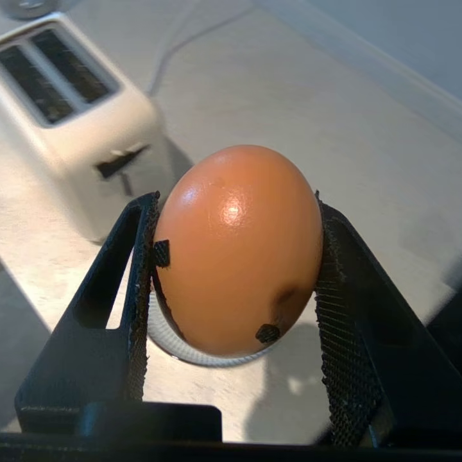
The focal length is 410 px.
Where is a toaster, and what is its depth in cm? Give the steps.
Location: (85, 116)
Endpoints: (30, 149), (132, 83)
Apparent size = √((132 - 30)² + (149 - 83)²) = 121 px
Physical size ≈ 11.8 cm
Distance from the camera = focal length · physical size / apparent size = 410 · 11.8 / 121 = 40.0 cm
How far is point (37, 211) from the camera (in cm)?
53.2
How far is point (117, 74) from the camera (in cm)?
42.1
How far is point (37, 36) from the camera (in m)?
0.456
